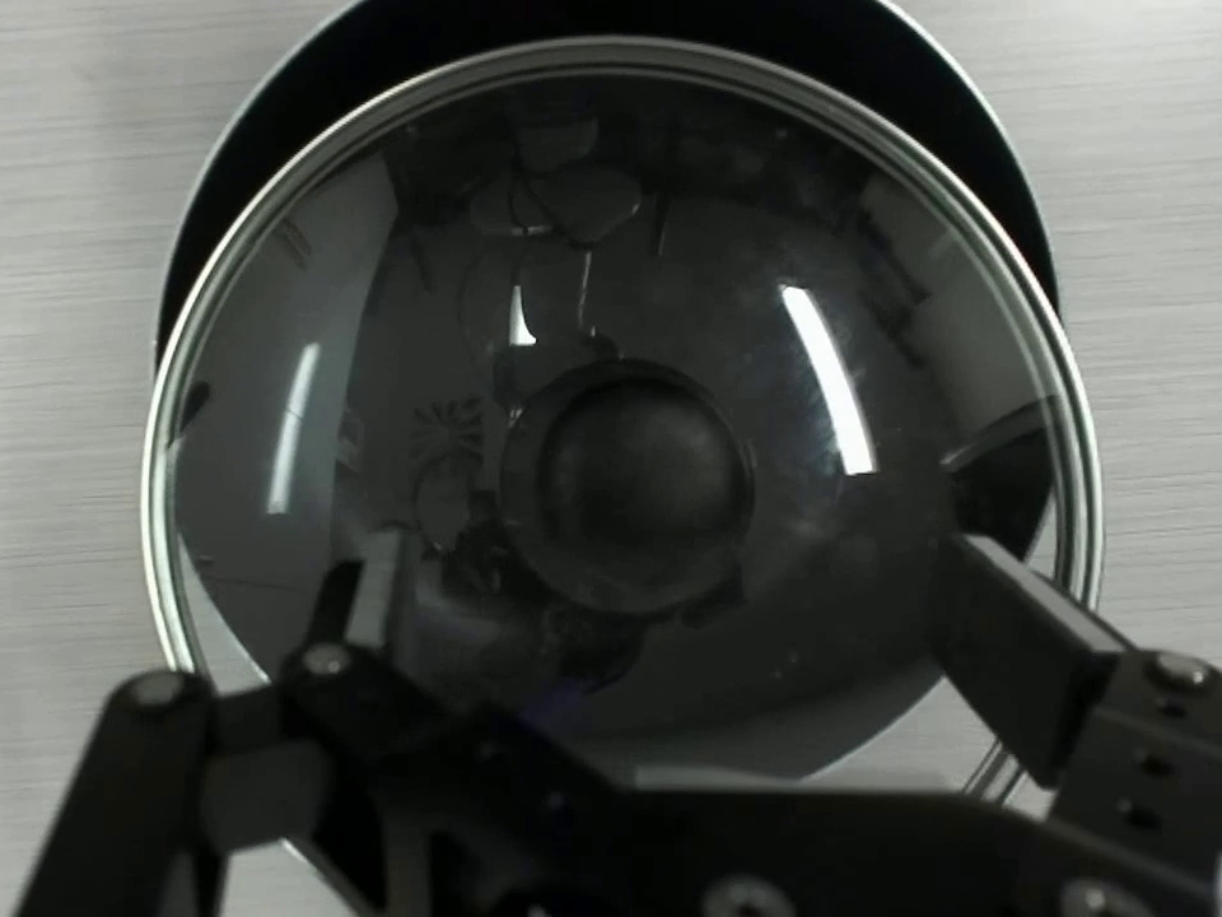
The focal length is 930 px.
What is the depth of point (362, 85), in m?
0.241
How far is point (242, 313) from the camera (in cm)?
25.1
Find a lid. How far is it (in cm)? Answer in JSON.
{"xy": [611, 399], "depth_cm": 19.9}
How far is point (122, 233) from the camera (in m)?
0.341
